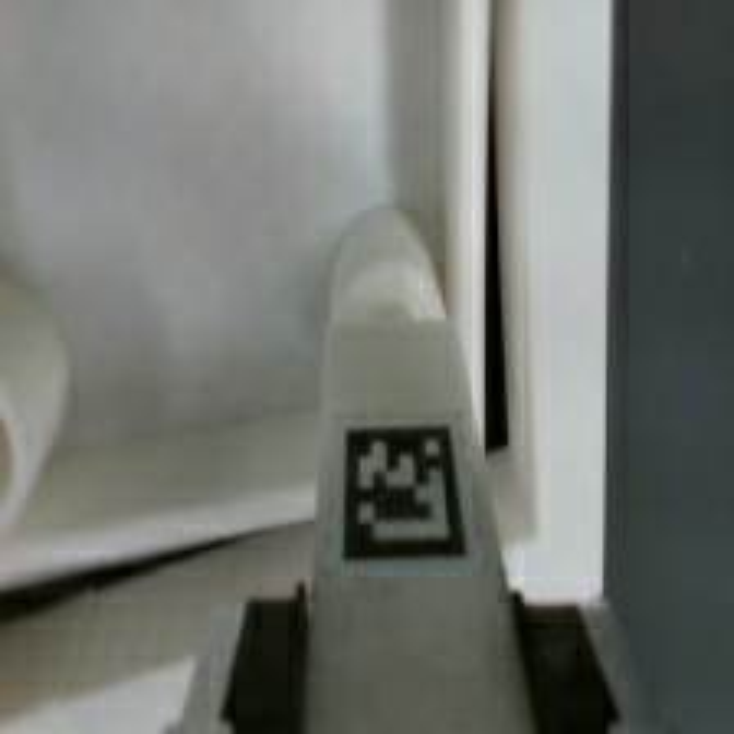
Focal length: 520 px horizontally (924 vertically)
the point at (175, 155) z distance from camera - 14 centimeters
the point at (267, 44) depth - 14 centimeters
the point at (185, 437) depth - 16 centimeters
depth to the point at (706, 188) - 16 centimeters
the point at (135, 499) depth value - 15 centimeters
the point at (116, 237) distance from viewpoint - 15 centimeters
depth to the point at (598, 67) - 12 centimeters
